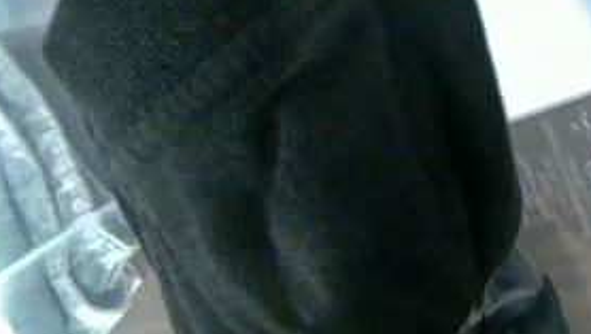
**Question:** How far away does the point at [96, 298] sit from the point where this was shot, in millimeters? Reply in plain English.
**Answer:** Seen from the camera, the point at [96, 298] lies at a depth of 341 mm.

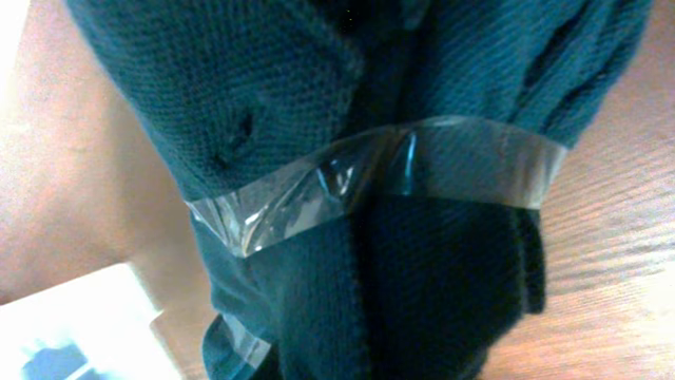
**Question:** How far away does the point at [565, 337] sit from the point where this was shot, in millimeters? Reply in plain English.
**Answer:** Seen from the camera, the point at [565, 337] lies at a depth of 175 mm.

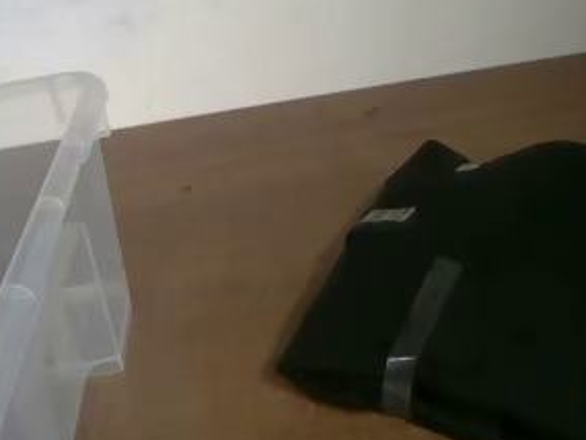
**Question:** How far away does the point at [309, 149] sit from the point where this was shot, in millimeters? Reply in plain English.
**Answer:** Seen from the camera, the point at [309, 149] lies at a depth of 532 mm.

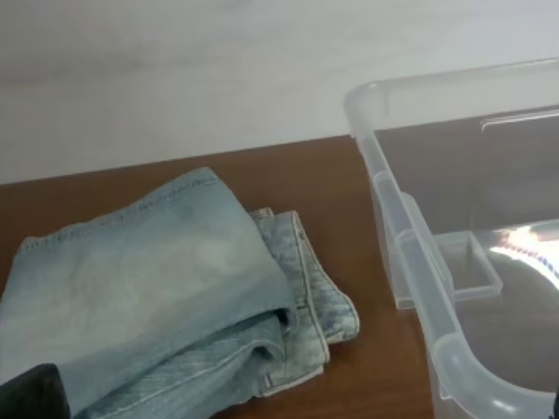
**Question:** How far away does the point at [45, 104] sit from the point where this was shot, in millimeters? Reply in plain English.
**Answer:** Seen from the camera, the point at [45, 104] lies at a depth of 605 mm.

